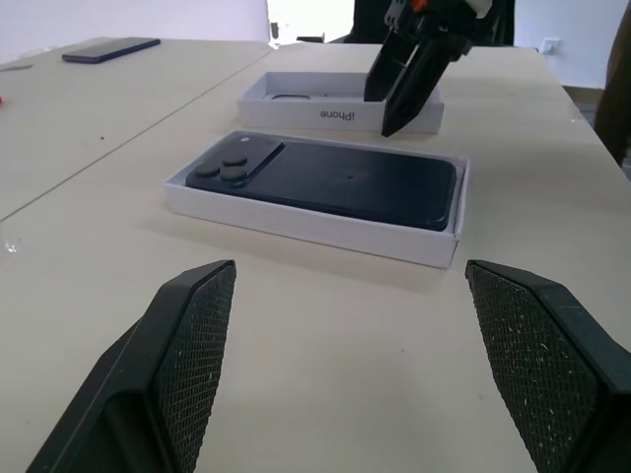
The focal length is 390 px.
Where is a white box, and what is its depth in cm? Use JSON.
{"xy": [424, 246], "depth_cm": 19.4}
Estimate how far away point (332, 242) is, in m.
0.214
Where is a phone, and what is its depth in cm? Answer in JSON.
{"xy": [100, 53], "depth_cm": 62.6}
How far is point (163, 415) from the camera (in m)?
0.060
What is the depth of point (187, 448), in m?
0.069
